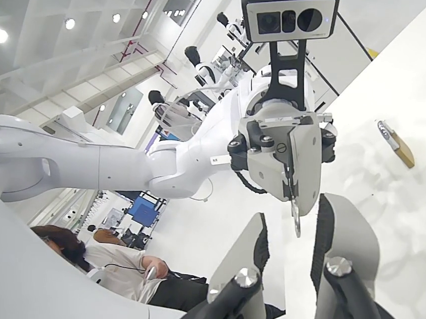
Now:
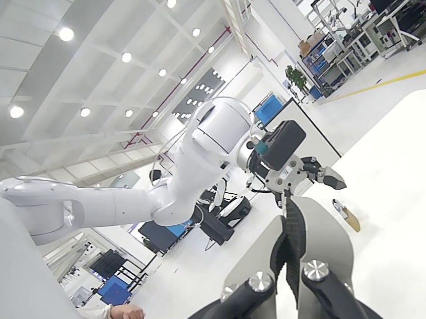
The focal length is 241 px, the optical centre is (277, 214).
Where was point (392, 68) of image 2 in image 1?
out of view
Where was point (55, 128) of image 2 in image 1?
[42, 48]
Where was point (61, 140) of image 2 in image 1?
[52, 61]
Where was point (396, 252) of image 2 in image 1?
out of view
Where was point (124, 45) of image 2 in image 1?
out of view
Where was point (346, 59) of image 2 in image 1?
out of view
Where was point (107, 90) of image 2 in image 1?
out of view
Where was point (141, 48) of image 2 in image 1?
out of view
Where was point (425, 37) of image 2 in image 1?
out of view
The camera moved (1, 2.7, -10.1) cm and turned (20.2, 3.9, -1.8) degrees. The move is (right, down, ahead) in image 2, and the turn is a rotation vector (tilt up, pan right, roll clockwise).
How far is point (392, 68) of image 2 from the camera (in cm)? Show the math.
Match in image 1: out of view, so can't triangulate
Depth ≈ 414.8 cm
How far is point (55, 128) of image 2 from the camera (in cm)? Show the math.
Match in image 1: (42, 48)
Lens distortion: too large to triangulate
Depth ≈ 411.5 cm
